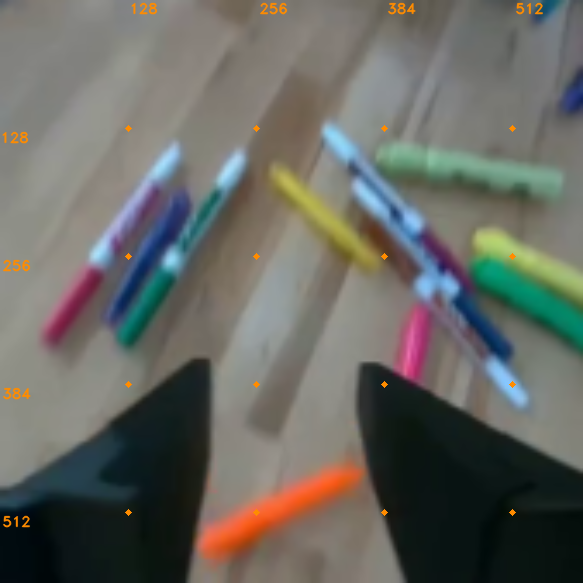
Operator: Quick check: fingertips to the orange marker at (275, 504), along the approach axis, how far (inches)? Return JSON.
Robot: {"estimate_in": 4.2}
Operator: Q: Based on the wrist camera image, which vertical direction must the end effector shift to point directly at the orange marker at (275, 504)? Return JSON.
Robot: {"estimate": "down"}
